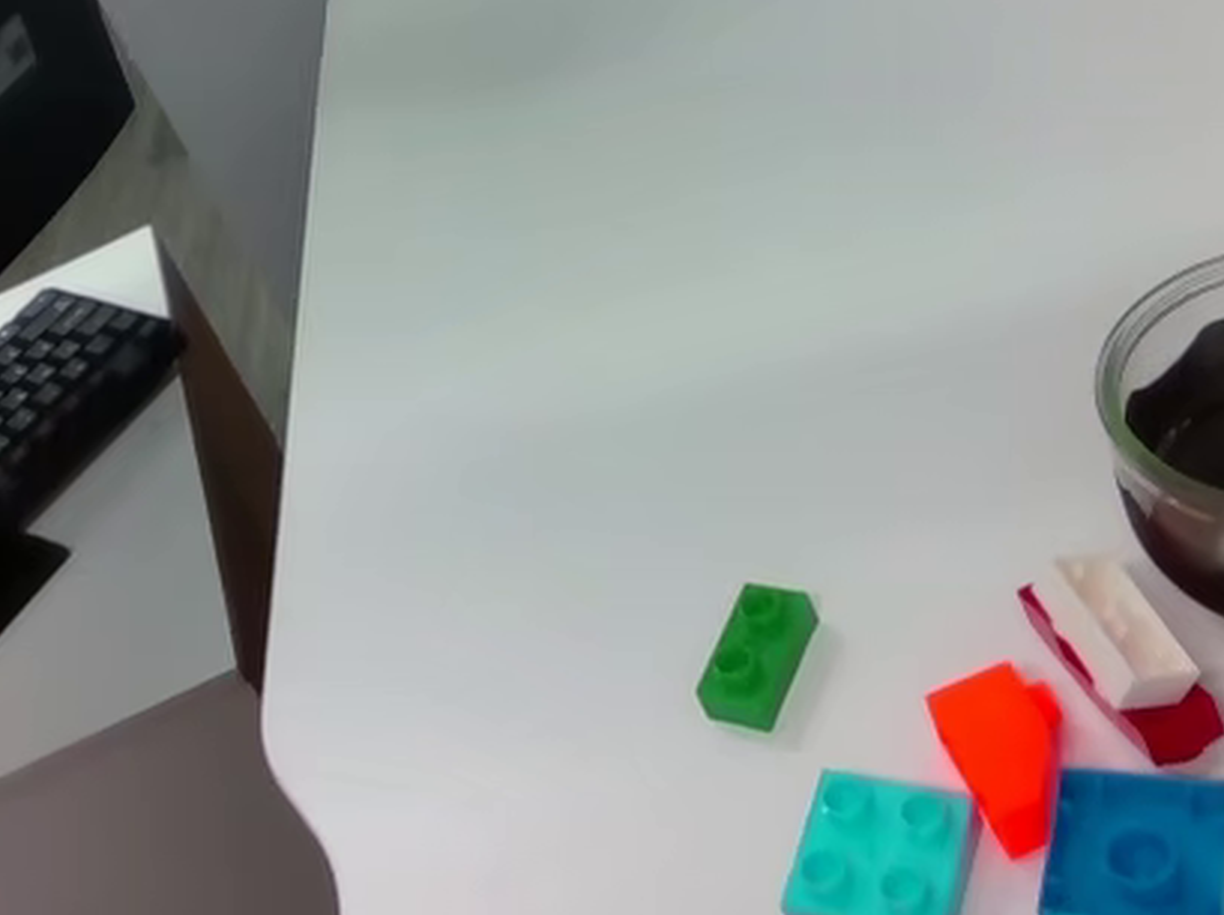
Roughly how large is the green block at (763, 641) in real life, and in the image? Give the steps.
Real size: about 3.2 cm
Endpoints: (728, 722), (786, 591)
Apparent size = sqrt((786 - 728)^2 + (722 - 591)^2) = 143 px
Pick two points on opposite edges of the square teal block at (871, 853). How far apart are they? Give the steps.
Real size: about 3.2 cm
Endpoints: (802, 841), (967, 870)
Apparent size = sqrt((967 - 802)^2 + (870 - 841)^2) = 168 px
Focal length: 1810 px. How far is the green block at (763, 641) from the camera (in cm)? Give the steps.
Distance from the camera = focal length * real size / apparent size = 1810 * 3.2 / 143 = 40.5 cm
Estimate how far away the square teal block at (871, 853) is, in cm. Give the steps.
Distance from the camera = focal length * real size / apparent size = 1810 * 3.2 / 168 = 34.5 cm
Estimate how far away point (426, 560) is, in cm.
47.5
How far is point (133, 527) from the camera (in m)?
0.85
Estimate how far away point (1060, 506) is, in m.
0.41
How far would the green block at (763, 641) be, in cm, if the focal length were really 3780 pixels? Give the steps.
Distance from the camera = focal length * real size / apparent size = 3780 * 3.2 / 143 = 84.6 cm
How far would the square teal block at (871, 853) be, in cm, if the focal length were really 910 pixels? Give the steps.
Distance from the camera = focal length * real size / apparent size = 910 * 3.2 / 168 = 17.3 cm
